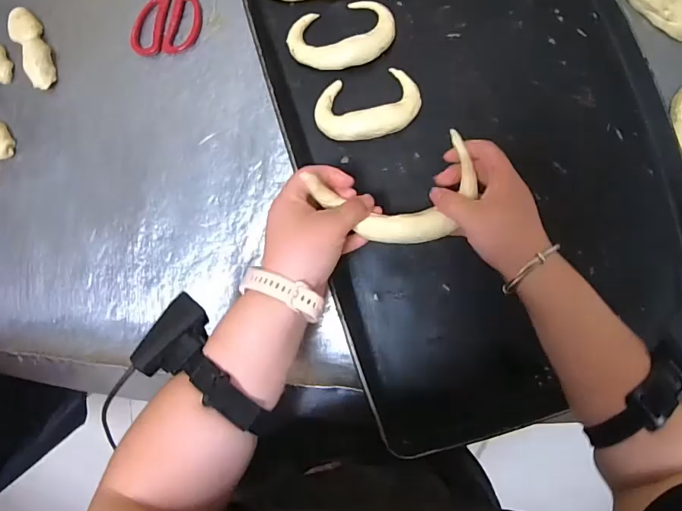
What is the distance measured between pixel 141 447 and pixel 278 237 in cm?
18.8

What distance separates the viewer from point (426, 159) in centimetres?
46.0

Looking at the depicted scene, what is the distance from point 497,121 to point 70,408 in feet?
2.742

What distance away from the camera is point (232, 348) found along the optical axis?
323mm

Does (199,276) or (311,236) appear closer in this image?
(311,236)

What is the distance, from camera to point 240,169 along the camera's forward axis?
481mm

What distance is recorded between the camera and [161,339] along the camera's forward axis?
329 mm

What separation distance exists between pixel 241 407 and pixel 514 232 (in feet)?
0.803

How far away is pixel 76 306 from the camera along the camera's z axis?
0.510m

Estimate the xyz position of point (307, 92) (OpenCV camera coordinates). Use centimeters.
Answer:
(-3.4, -16.8, 46.2)

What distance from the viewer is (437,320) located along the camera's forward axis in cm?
45.3

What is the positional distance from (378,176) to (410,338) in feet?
0.534

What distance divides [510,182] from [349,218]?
0.134 meters

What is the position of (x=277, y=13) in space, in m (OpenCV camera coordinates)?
(-0.068, -0.268, 0.464)

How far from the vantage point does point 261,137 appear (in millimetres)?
476

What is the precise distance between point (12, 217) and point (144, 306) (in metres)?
0.245

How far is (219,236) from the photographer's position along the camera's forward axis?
48.9 centimetres

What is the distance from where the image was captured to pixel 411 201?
465mm

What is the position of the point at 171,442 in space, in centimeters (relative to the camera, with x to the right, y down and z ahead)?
(-11.6, 12.4, 28.6)
